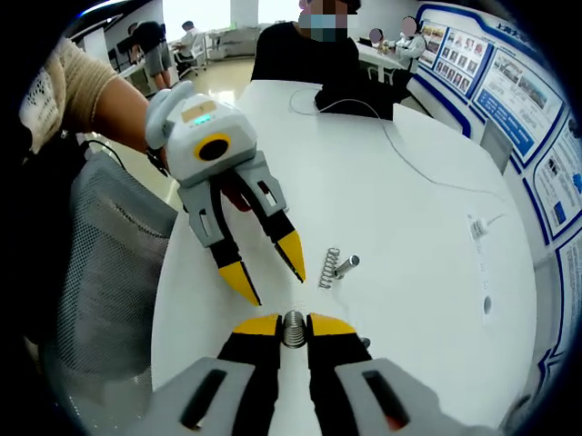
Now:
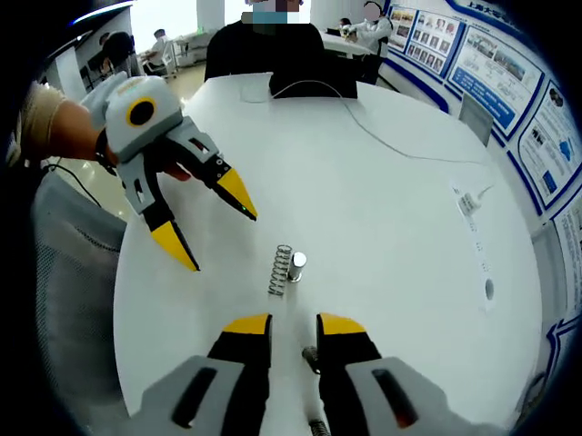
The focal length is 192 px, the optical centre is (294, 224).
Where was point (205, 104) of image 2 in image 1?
[254, 109]
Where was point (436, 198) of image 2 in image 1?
[452, 222]
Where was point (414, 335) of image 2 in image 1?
[423, 333]
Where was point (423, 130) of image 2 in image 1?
[447, 157]
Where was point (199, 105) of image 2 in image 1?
[248, 108]
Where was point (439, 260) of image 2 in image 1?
[449, 274]
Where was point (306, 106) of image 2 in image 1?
[349, 125]
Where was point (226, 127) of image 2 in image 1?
[279, 135]
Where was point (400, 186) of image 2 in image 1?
[424, 209]
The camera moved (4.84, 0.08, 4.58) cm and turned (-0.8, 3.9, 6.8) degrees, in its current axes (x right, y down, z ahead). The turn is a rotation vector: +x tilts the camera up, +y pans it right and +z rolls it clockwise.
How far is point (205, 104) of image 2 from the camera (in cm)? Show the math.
Match in image 1: (254, 109)
Lens distortion: too large to triangulate
Depth ≈ 35.4 cm
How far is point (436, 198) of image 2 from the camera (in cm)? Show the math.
Match in image 1: (452, 222)
Lens distortion: too large to triangulate
Depth ≈ 27.2 cm
